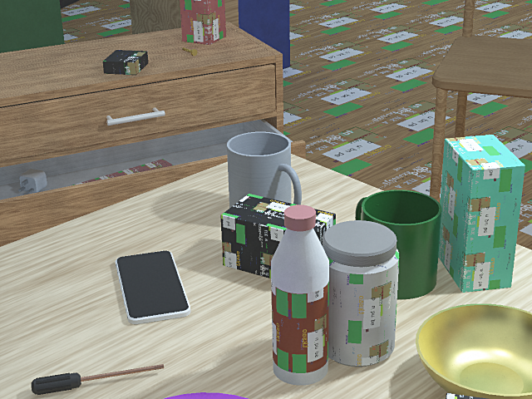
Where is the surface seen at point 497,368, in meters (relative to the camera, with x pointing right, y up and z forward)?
(0.236, -0.172, 0.929)

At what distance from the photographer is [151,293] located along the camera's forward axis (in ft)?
3.496

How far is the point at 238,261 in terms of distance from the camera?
3.672 ft

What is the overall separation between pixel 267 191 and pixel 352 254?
0.323 m

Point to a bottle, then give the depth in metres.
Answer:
(300, 301), 0.874 metres

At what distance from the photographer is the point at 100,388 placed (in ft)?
3.016

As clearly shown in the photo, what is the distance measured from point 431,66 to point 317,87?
0.553m

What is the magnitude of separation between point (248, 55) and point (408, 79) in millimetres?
1873

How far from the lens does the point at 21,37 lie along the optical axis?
254.3 cm

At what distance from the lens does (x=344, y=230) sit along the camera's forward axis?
926mm

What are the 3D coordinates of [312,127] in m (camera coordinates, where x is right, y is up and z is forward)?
(0.167, 0.255, 3.237)

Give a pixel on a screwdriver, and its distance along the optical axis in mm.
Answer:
(76, 380), 912 mm

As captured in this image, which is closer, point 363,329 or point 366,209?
point 363,329

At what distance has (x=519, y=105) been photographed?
3.398m

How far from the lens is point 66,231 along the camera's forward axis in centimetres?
122.6

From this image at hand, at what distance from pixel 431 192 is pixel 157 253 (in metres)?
1.394

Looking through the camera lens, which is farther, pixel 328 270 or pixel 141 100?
pixel 141 100

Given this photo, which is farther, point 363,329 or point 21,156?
point 21,156

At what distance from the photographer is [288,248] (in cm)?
86.5
